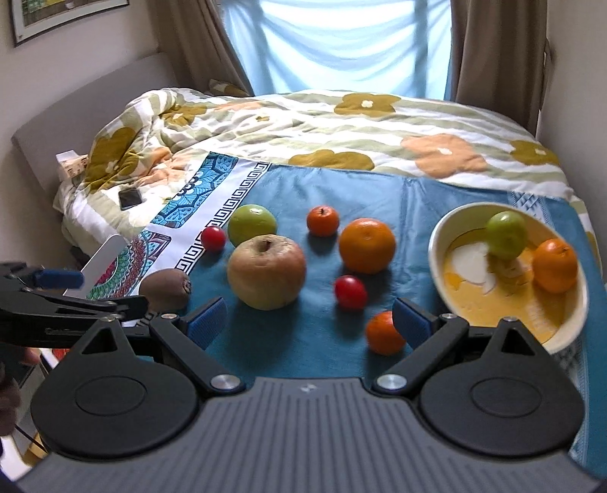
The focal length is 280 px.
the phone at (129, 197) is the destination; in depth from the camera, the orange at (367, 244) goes farther
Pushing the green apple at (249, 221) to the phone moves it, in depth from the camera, farther
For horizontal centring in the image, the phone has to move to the right.
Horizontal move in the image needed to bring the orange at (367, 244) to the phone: left.
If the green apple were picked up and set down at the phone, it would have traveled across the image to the left.
